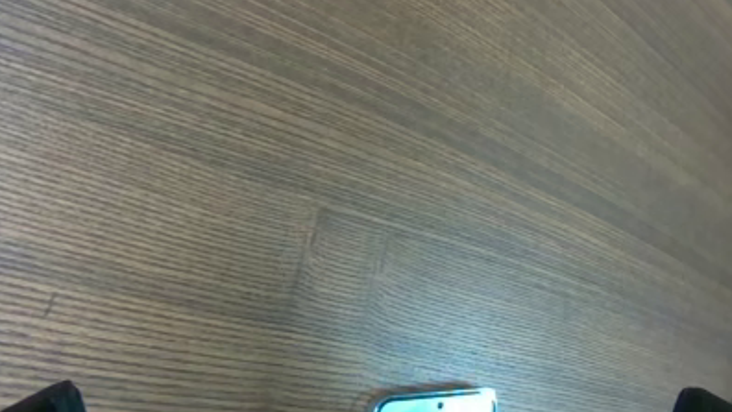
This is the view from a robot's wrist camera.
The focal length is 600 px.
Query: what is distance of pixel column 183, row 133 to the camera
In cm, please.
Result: It's about 21.8 cm away.
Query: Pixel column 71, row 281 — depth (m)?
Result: Somewhere near 0.194 m.
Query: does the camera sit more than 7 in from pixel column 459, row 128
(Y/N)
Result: Y
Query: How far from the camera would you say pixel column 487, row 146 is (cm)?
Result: Approximately 30.5 cm.
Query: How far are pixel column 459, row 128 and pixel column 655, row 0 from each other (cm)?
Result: Straight line: 22.2 cm.
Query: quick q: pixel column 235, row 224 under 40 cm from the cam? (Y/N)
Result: Y
